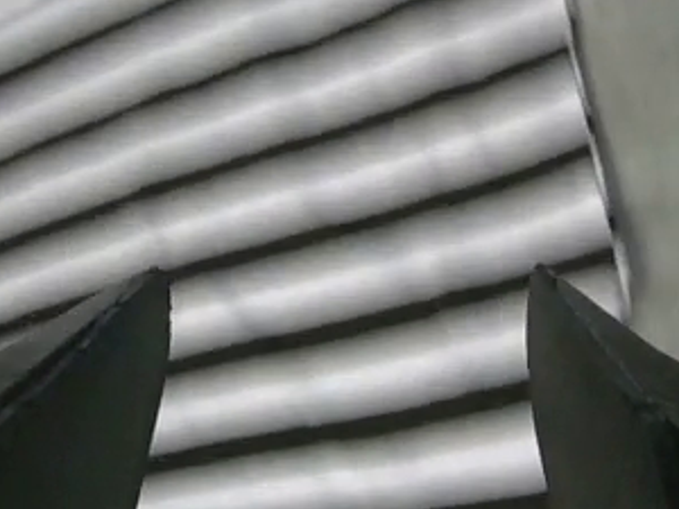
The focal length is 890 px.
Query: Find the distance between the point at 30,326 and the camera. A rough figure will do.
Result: 44 cm
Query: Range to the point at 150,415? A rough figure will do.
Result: 14 cm
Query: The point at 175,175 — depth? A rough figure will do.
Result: 40 cm
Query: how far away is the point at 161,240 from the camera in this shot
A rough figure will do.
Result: 41 cm
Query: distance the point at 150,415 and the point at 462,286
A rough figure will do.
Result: 22 cm
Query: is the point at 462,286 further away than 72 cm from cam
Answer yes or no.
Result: no
